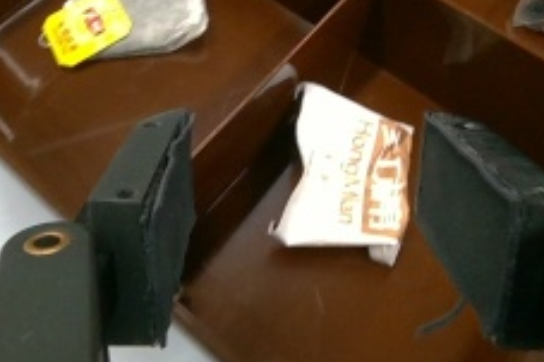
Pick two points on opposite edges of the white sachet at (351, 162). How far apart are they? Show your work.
Physical size ≈ 4.9 cm
Opposite edges: (334, 246), (364, 105)
Apparent size = √((364 - 334)² + (246 - 105)²) = 144 px
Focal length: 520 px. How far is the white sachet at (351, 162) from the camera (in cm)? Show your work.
Distance from the camera = focal length · physical size / apparent size = 520 · 4.9 / 144 = 17.7 cm
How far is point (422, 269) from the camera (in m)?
0.173
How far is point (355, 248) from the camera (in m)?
0.176
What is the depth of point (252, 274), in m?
0.172
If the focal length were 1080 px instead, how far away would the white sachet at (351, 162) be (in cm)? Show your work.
Distance from the camera = focal length · physical size / apparent size = 1080 · 4.9 / 144 = 36.8 cm
